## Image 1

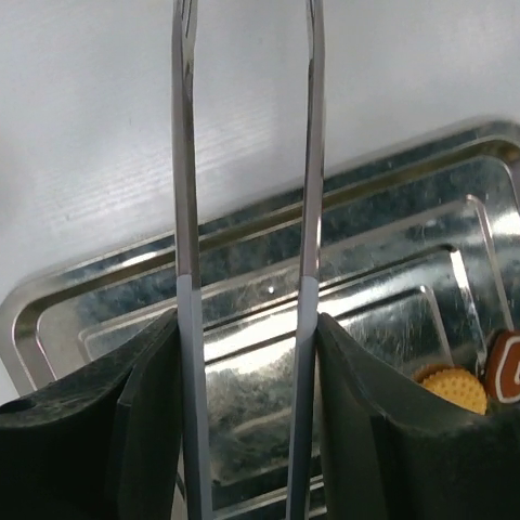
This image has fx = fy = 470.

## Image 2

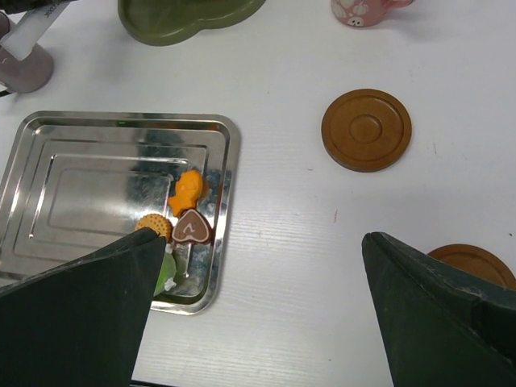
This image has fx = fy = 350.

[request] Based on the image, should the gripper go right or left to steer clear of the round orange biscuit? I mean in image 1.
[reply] left
